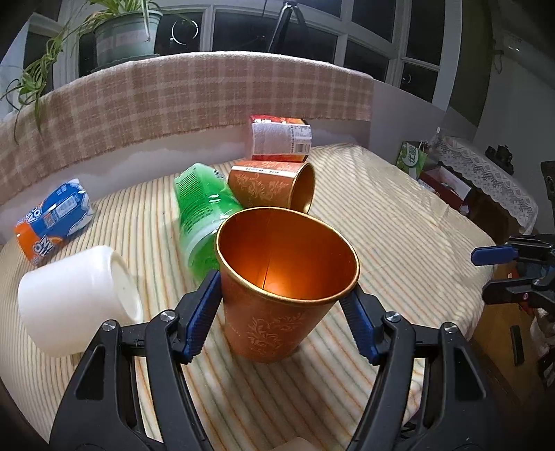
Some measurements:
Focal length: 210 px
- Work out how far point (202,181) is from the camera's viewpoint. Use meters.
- 0.186 m
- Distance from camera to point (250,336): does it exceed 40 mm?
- Yep
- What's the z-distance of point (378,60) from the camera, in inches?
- 48.6 in
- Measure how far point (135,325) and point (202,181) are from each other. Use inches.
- 5.6 in
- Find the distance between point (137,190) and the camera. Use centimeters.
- 26.9 cm
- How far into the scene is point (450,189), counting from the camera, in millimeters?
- 560 mm
